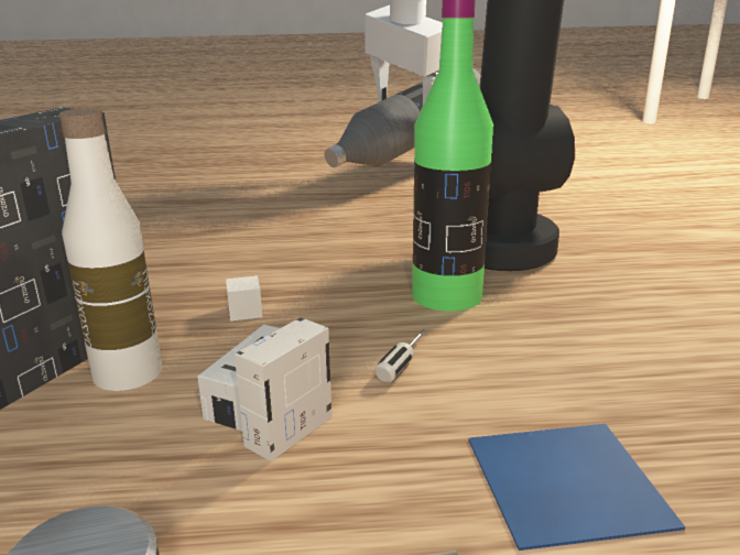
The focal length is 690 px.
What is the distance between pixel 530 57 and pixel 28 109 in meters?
1.518

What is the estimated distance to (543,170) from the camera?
783 millimetres

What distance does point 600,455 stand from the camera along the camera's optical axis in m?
0.502

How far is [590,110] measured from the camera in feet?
5.489

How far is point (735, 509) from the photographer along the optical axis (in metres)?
0.455

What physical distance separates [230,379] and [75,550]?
0.566ft

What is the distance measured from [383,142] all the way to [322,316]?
1.298 feet

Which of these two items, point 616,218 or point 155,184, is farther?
point 155,184

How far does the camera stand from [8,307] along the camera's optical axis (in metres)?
0.552

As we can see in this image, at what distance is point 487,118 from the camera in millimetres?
656

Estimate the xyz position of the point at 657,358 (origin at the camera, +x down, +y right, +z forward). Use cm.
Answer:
(7.3, 26.1, 62.8)

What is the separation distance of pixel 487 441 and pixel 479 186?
26.1 centimetres

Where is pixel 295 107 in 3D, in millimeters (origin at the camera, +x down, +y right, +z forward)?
(-437, -191, 1765)

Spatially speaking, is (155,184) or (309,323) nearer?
(309,323)

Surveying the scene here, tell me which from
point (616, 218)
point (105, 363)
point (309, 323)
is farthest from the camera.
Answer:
point (616, 218)

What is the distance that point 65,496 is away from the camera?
47.1cm

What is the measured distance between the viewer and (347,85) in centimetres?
207.9

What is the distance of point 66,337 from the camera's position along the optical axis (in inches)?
23.96

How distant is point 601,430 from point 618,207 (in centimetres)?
56.3

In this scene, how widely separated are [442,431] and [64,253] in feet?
1.157

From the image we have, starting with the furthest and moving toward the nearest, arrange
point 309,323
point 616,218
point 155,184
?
point 155,184 → point 616,218 → point 309,323

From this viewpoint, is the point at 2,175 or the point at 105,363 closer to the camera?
the point at 2,175

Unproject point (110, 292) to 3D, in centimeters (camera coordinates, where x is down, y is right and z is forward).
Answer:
(1.2, -20.9, 55.1)
